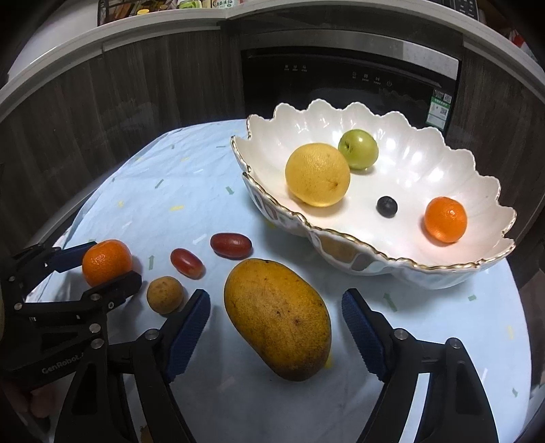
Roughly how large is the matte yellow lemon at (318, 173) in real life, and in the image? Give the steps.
True size ≈ 5.4 cm
Edges: (288, 158), (347, 189)
Size in the image = √((347 - 288)² + (189 - 158)²) = 67 px
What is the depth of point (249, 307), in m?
0.101
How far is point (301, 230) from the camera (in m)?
0.113
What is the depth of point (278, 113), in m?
0.223
